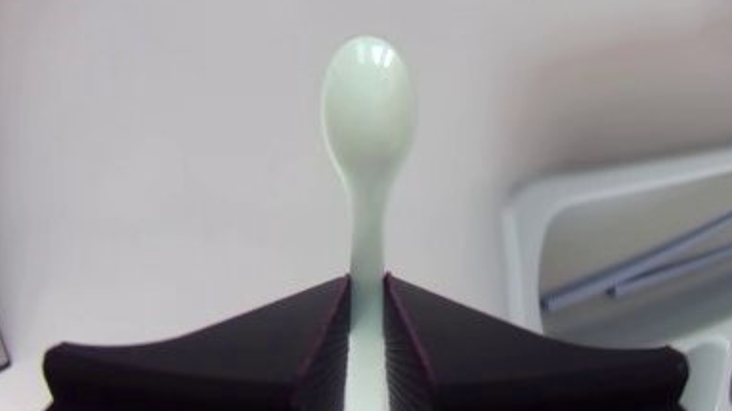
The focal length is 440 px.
1. What is the distance between the camera and the spot at pixel (438, 182)? Use m.
0.190 m
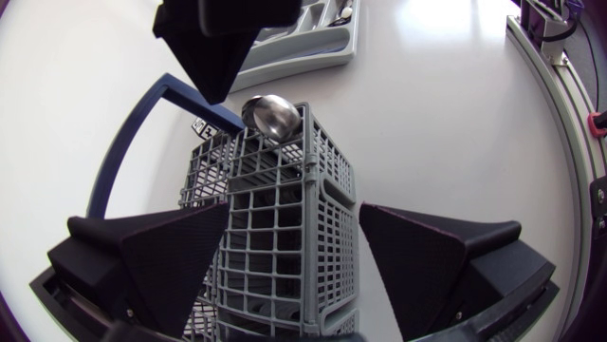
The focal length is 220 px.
2. What is the distance between the camera and the spot at pixel (453, 195)? Use m.
0.171 m
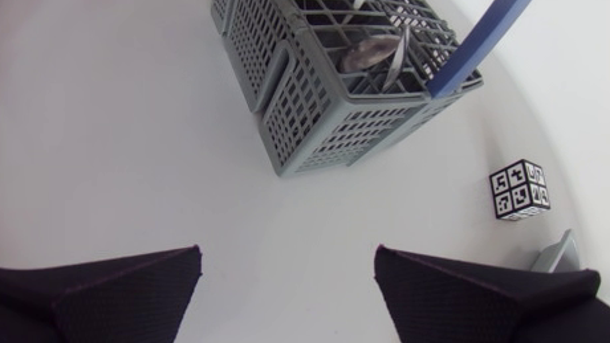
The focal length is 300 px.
3. What is the distance between the camera and the spot at pixel (418, 31)? Use m.
0.185 m
